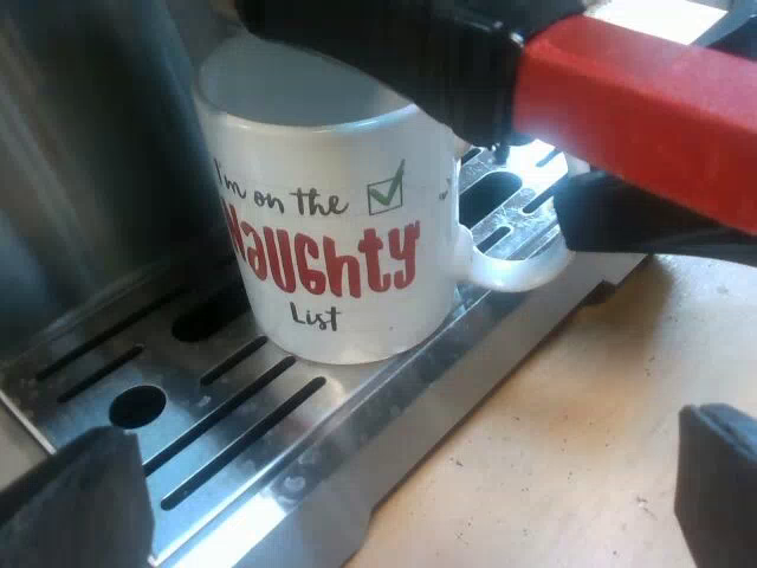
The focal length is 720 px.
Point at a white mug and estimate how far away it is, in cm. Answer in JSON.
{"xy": [335, 172], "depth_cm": 20.4}
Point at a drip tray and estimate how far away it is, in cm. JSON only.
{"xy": [275, 450], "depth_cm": 23.6}
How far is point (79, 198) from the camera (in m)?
0.255
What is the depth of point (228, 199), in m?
0.224
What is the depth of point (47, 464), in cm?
10.2
